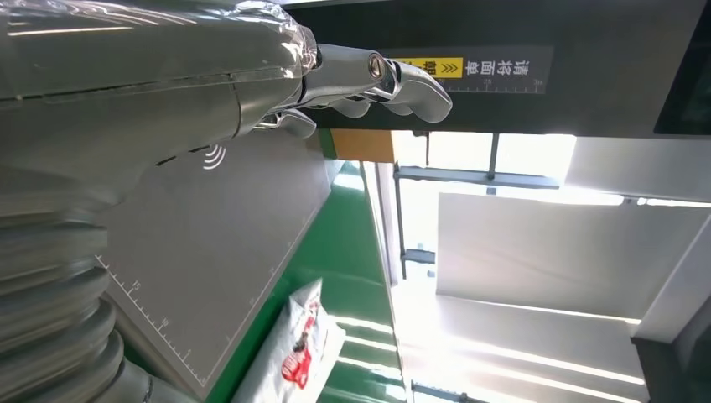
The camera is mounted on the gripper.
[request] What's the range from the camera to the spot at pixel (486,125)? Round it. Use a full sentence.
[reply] The z-distance from the camera to the spot at pixel (486,125) is 38 cm.
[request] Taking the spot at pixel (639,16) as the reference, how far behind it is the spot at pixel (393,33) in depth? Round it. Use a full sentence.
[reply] The offset in depth of the spot at pixel (393,33) relative to the spot at pixel (639,16) is 8 cm.
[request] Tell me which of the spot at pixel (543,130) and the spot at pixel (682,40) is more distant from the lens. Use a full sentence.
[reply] Seen from the camera, of the spot at pixel (543,130) and the spot at pixel (682,40) the further one is the spot at pixel (543,130).
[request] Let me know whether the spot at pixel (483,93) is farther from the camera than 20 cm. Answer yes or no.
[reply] yes
